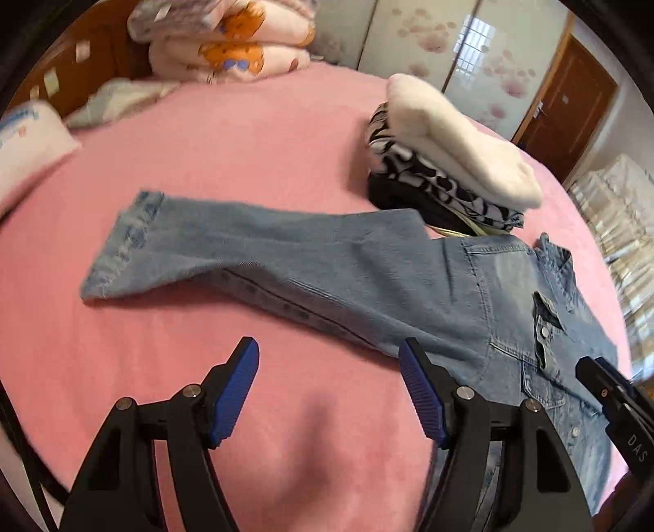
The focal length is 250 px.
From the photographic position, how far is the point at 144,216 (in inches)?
9.65

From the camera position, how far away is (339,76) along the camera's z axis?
2.941ft

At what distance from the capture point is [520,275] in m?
0.314

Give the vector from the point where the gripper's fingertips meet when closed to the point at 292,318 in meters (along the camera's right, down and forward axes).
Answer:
(-0.030, 0.001, 0.089)

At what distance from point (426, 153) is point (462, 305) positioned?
0.677 feet

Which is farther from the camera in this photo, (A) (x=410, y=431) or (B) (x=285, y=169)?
(B) (x=285, y=169)

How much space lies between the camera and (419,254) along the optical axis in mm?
268

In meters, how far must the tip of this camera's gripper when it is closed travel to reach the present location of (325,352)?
0.087

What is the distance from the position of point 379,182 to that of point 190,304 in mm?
295

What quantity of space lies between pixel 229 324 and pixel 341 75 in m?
1.249

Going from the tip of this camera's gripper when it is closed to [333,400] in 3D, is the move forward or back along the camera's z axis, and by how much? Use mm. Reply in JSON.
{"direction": "forward", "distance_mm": 58}

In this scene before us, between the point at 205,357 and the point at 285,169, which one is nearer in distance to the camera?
the point at 205,357

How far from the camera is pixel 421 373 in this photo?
3.37 inches

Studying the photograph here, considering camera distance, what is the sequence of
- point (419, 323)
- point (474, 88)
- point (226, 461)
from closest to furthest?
point (226, 461), point (419, 323), point (474, 88)

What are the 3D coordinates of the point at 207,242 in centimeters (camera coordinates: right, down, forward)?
(-12.1, -3.6, 23.4)

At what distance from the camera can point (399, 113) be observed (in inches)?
10.51

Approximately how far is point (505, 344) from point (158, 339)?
374mm

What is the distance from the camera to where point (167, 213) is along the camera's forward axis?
252 mm

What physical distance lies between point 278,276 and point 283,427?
0.123 metres

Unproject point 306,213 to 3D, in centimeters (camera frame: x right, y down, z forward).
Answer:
(-2.3, -7.6, 28.8)

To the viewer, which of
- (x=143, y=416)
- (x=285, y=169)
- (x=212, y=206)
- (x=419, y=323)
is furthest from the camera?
(x=285, y=169)

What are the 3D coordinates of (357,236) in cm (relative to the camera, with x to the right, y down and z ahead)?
(3.5, -4.7, 27.8)

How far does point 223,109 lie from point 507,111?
2089 mm

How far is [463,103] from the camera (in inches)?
55.63

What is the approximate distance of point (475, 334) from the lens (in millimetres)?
238

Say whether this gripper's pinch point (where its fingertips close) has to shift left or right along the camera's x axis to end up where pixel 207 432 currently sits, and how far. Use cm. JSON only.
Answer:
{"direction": "left", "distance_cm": 3.4}

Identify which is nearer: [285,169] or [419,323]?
[419,323]
